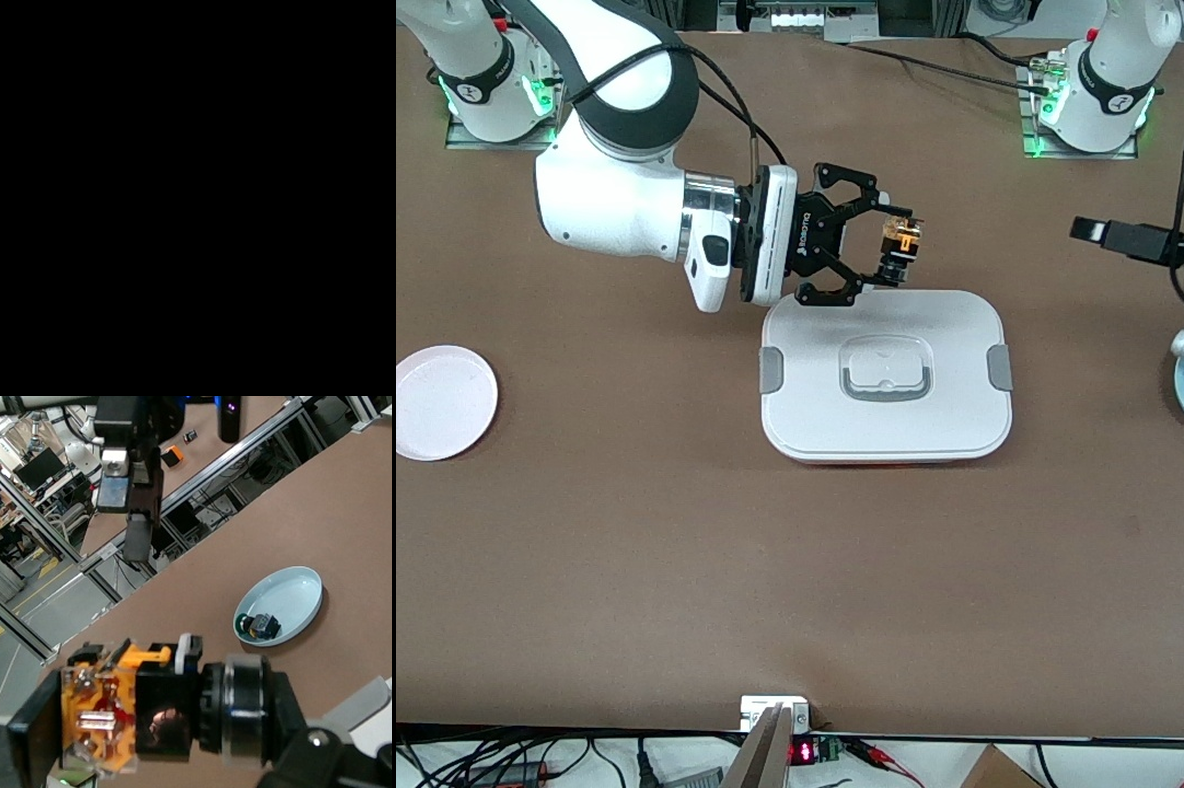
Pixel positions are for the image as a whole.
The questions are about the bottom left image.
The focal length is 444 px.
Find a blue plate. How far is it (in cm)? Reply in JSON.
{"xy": [289, 593], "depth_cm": 81.4}
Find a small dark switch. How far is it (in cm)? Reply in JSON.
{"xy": [262, 625], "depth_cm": 76.5}
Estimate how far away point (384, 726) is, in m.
0.351
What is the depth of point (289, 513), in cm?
108.6
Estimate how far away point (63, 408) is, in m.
0.460
